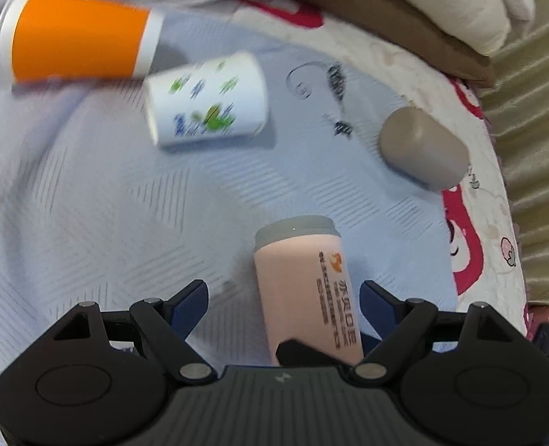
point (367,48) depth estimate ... 433mm.
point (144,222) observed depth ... 197mm.
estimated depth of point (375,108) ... 352mm.
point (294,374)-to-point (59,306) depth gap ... 93mm.
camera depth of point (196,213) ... 217mm.
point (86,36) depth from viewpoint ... 150mm.
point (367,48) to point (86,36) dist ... 441mm.
